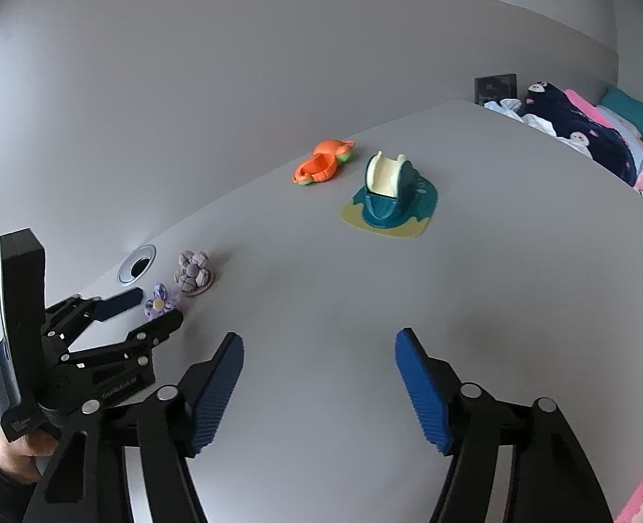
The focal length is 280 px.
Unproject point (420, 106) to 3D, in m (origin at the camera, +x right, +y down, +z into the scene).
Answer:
(0.163, -0.256, 0.396)

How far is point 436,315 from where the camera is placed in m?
0.178

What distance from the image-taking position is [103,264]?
0.301 meters

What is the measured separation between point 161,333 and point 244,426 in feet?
0.305

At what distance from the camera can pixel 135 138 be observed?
0.809 ft

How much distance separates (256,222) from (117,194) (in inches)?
7.22

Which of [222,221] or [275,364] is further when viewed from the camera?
[222,221]

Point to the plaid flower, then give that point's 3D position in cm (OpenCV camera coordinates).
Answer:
(194, 272), at (-11.7, 1.0, 24.3)

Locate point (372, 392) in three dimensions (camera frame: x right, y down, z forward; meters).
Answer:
(0.031, 0.078, 0.155)

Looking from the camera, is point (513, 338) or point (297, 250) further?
point (297, 250)

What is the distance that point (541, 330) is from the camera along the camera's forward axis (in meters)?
0.145

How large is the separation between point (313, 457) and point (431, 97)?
50.5cm

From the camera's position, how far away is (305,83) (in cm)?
30.2

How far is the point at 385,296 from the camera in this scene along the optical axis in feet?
0.648

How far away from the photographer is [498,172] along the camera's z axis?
261 mm

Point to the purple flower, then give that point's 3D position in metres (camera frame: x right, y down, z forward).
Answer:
(162,301), at (-0.143, 0.036, 0.224)

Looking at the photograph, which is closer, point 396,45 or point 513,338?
point 513,338

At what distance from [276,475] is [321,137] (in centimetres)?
37.5

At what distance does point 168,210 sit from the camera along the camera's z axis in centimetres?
31.6
